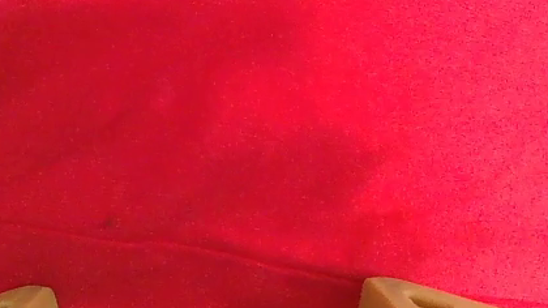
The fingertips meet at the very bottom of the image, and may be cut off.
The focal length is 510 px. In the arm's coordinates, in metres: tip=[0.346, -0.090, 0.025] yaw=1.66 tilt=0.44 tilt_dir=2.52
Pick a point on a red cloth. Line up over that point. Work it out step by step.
Red cloth: at (195, 69)
Going straight down, the gripper lands at: (196, 292)
Gap right in the image ≈ 0.000 m
Gap up in the image ≈ 0.042 m
Image right, in the arm's axes = (cos(yaw), sin(yaw)) = (cos(1.66), sin(1.66)) = (-0.089, 0.996)
Image up, in the arm's axes = (-sin(yaw), cos(yaw)) = (-0.996, -0.089)
Move = gap right × image right + gap up × image up = 0.000 × (-0.089, 0.996) + 0.042 × (-0.996, -0.089) = (-0.042, -0.004) m
New position = tip + move = (0.346, -0.090) + (-0.042, -0.004) = (0.304, -0.094) m
Length of the move = √((-0.042)² + (-0.004)²) = 0.042 m
Lined up to begin with (within 0.02 m)? 0.042 ≥ 0.02, so no
